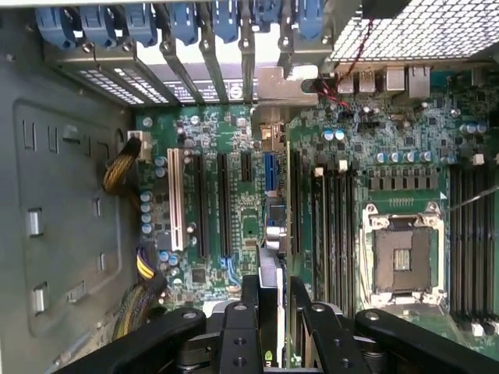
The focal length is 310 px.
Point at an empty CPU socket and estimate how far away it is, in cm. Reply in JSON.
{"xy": [402, 261], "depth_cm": 27.3}
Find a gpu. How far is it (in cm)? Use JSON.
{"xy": [270, 265], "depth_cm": 14.1}
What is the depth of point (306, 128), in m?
0.268
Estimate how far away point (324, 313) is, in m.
0.103
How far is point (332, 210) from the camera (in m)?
0.269
